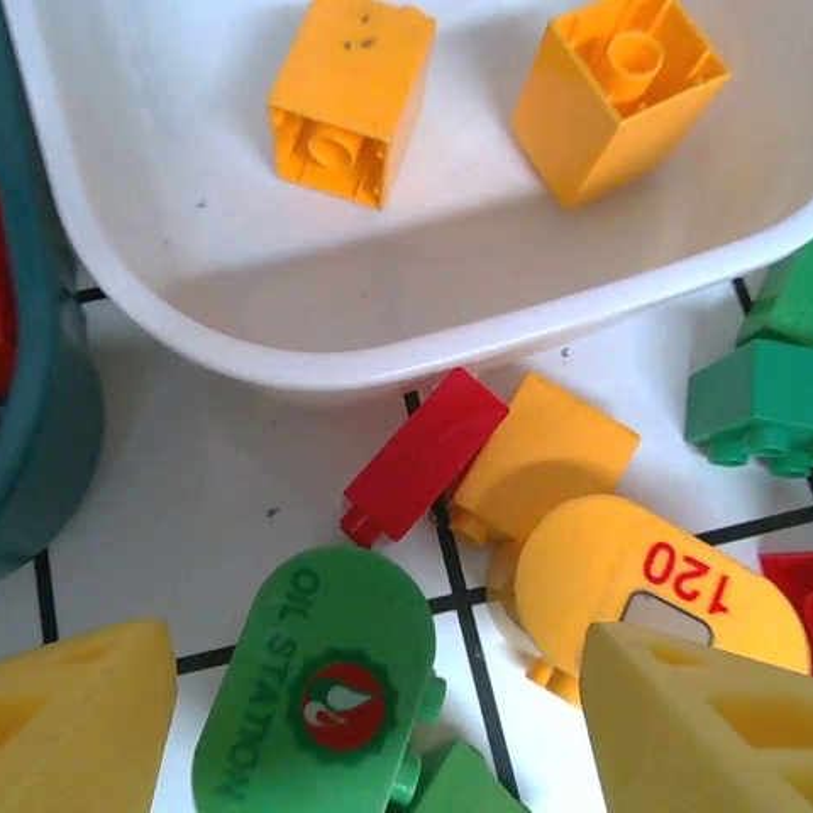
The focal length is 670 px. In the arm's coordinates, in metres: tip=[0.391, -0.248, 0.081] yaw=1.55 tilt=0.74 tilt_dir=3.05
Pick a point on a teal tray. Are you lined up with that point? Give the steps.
Teal tray: pixel (24, 483)
Where the gripper would land if lowered straight down: (363, 637)
Gap right in the image ~ -0.058 m
Gap up in the image ~ 0.026 m
Image right, in the arm's axes = (cos(yaw), sin(yaw)) = (cos(1.55), sin(1.55)) = (0.021, 1.000)
Image up, in the arm's axes = (-sin(yaw), cos(yaw)) = (-1.000, 0.021)
Move = gap right * image right + gap up * image up = -0.058 * (0.021, 1.000) + 0.026 * (-1.000, 0.021) = (-0.027, -0.057) m
Target = tip + move = (0.391, -0.248) + (-0.027, -0.057) = (0.364, -0.305) m
Length of the move = sqrt((-0.027)**2 + (-0.057)**2) = 0.063 m
Lined up (within 0.02 m)? 0.063 >= 0.02, so no
